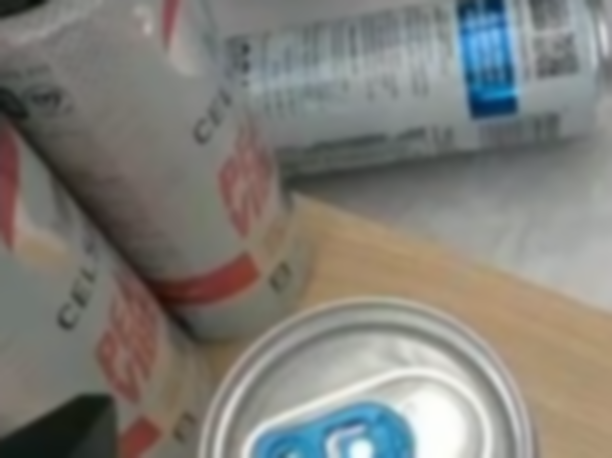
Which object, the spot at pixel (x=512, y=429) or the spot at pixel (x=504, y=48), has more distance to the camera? spot at pixel (x=504, y=48)
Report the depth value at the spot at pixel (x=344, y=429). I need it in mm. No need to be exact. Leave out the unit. 147
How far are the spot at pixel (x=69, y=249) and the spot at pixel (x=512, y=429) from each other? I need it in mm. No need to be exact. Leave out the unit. 109
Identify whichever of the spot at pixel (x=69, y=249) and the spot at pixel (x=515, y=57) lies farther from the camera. spot at pixel (x=515, y=57)
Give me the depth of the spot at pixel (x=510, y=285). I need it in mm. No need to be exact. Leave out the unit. 299
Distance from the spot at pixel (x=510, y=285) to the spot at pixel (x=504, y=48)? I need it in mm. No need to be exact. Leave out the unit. 89
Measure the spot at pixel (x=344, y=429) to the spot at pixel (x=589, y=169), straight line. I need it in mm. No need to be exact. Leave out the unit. 248
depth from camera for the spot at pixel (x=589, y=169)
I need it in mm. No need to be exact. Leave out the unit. 367
